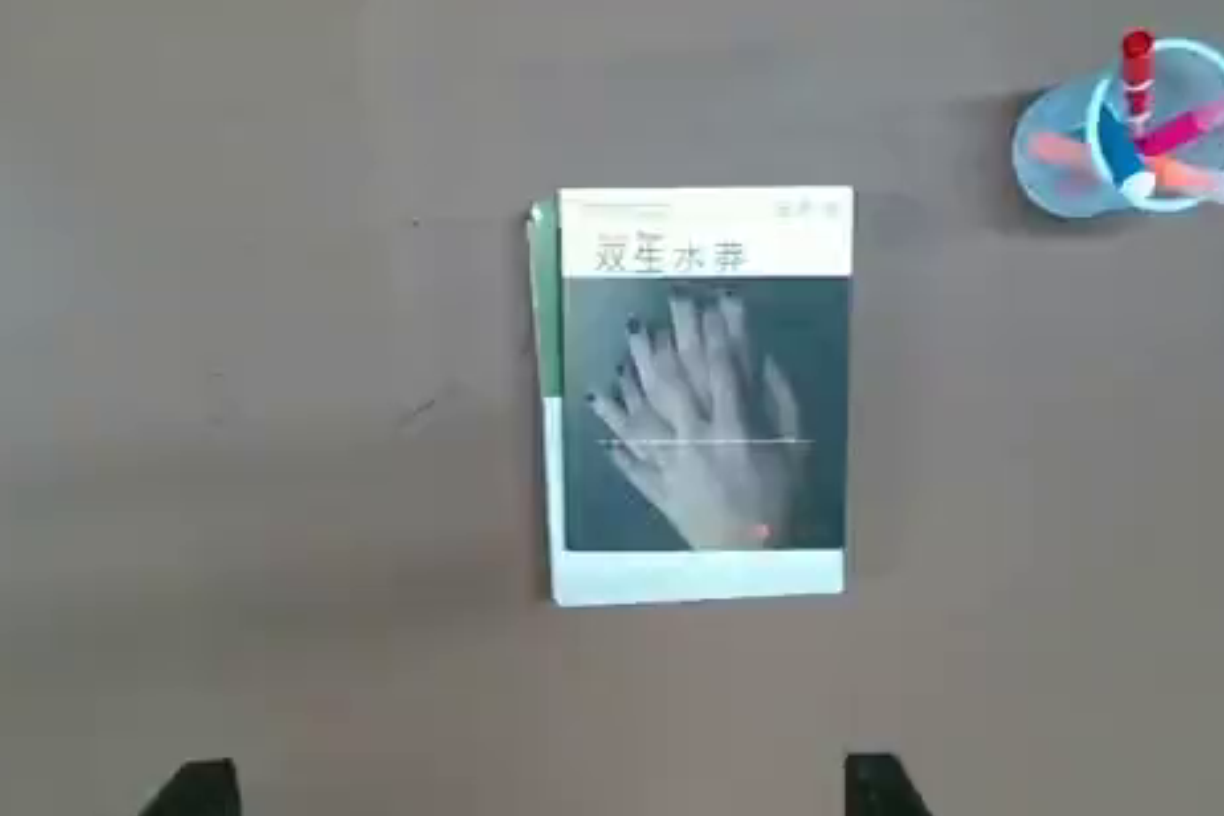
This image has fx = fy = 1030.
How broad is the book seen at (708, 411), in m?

about 0.178 m

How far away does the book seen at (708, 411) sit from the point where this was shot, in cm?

about 59.9 cm

